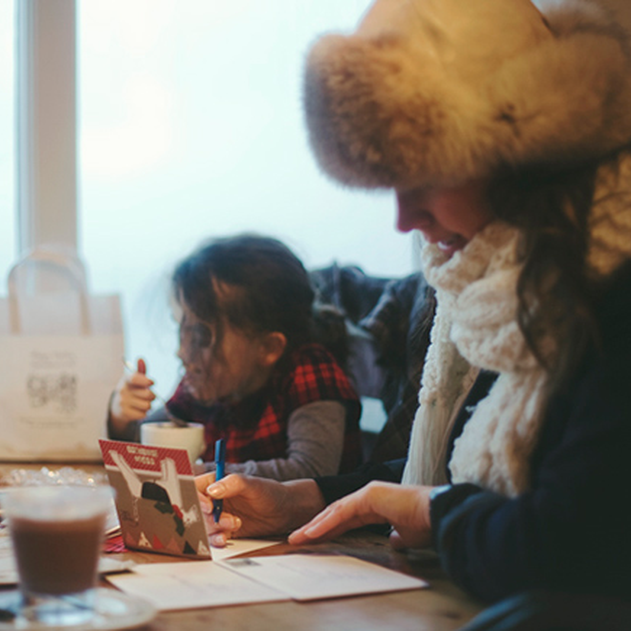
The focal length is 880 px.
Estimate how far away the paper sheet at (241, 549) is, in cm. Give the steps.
Edges: (212, 559), (279, 541)
Real span ≈ 8.9 cm
Span in pixels = √((279 - 212)² + (559 - 541)²) = 69 px
Depth = focal length · real span / span in pixels = 880 · 8.9 / 69 = 113.5 cm
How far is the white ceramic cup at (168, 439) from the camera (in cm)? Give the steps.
Edges: (140, 440), (204, 443)
Real span ≈ 11.9 cm
Span in pixels = √((204 - 140)² + (443 - 440)²) = 64 px
Depth = focal length · real span / span in pixels = 880 · 11.9 / 64 = 163.6 cm
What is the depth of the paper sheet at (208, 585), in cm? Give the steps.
Edges: (107, 577), (287, 599)
Real span ≈ 19.2 cm
Span in pixels = √((287 - 107)² + (599 - 577)²) = 181 px
Depth = focal length · real span / span in pixels = 880 · 19.2 / 181 = 93.3 cm
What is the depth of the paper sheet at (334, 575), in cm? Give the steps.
Edges: (217, 562), (427, 585)
Real span ≈ 23.6 cm
Span in pixels = √((427 - 217)² + (585 - 562)²) = 211 px
Depth = focal length · real span / span in pixels = 880 · 23.6 / 211 = 98.4 cm
